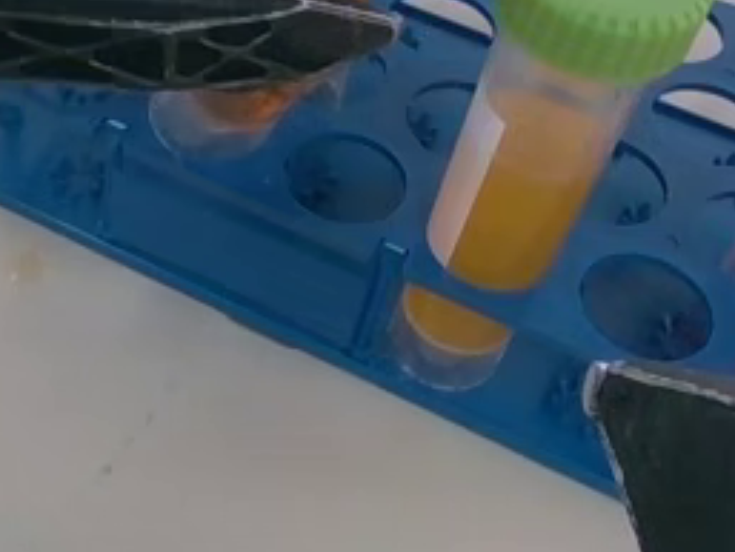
What's the depth of the blue plastic rack located at 444,284 in this frame? Answer in inches.

9.7 in

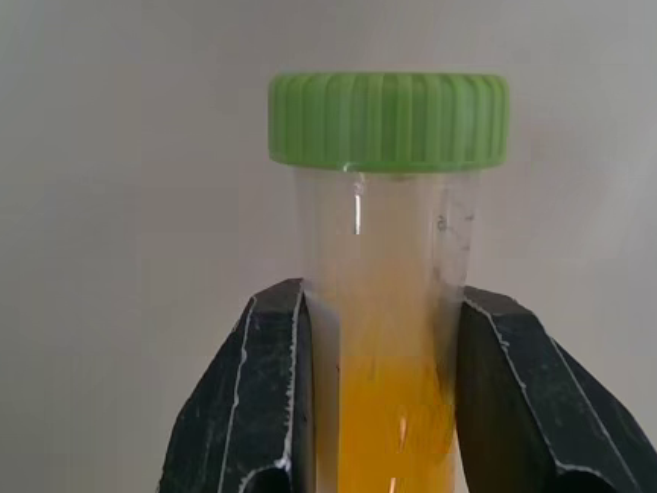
What's the depth of the spot at 414,276 in this frame? Answer in inches.

3.3 in

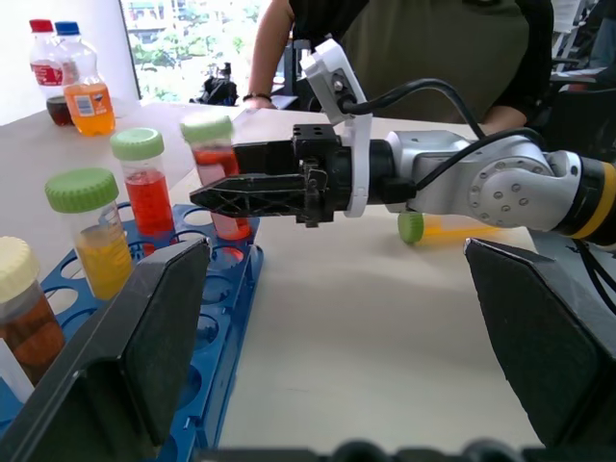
What's the depth of the green cap located at 411,227 in this frame? Answer in inches.

14.3 in

